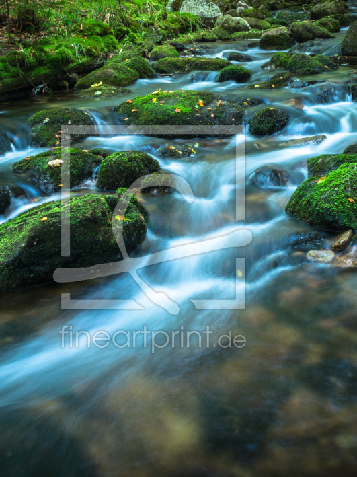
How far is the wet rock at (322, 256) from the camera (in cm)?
507.8
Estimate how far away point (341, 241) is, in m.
5.121
